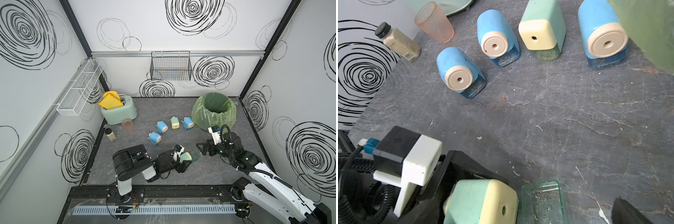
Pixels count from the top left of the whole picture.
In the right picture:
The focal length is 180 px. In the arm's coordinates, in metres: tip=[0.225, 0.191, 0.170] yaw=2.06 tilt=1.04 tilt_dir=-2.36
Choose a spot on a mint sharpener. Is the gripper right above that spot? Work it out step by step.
Mint sharpener: at (477, 208)
Where the gripper would land: (584, 211)
Offset right in the picture ≈ -0.092 m
Offset up in the picture ≈ 0.002 m
Picture right, in the arm's axes = (cos(yaw), sin(yaw)) = (cos(2.06), sin(2.06)) = (-0.470, 0.883)
Picture up, in the arm's axes = (-sin(yaw), cos(yaw)) = (-0.883, -0.470)
Move = offset right · picture right + offset up · picture up = -0.092 · (-0.470, 0.883) + 0.002 · (-0.883, -0.470) = (0.041, -0.082) m
New position = tip + move = (0.225, 0.191) + (0.041, -0.082) = (0.266, 0.109) m
Length of the move = √(0.041² + (-0.082)²) = 0.092 m
Lined up (within 0.02 m)? 0.092 ≥ 0.02, so no
